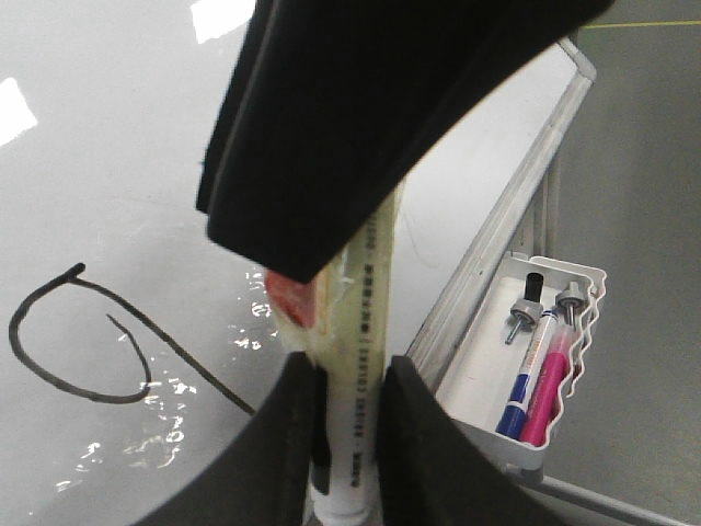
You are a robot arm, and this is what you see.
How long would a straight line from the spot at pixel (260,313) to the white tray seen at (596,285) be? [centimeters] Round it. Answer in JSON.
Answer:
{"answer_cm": 43}
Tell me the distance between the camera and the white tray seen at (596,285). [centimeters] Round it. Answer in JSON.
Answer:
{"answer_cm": 54}
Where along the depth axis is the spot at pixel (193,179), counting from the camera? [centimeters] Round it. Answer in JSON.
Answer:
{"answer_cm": 23}
